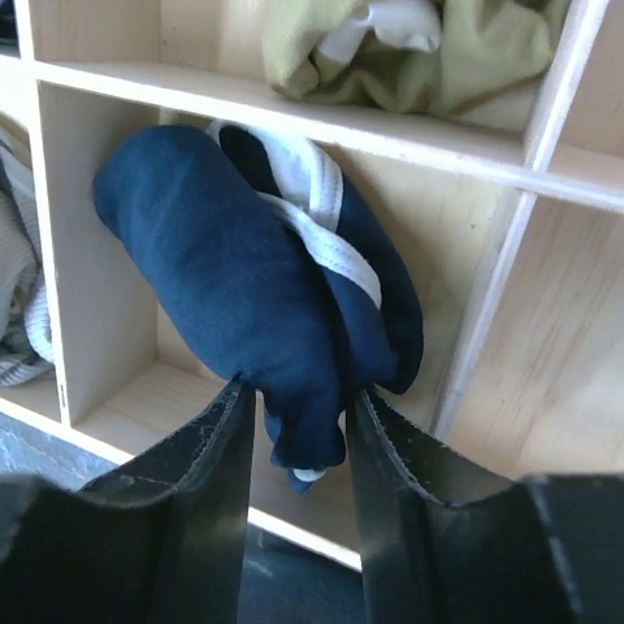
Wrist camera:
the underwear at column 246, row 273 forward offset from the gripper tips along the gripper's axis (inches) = 0.3
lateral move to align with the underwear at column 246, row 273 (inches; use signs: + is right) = -0.5
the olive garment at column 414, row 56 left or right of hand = right
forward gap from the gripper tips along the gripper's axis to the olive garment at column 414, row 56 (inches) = 1.5
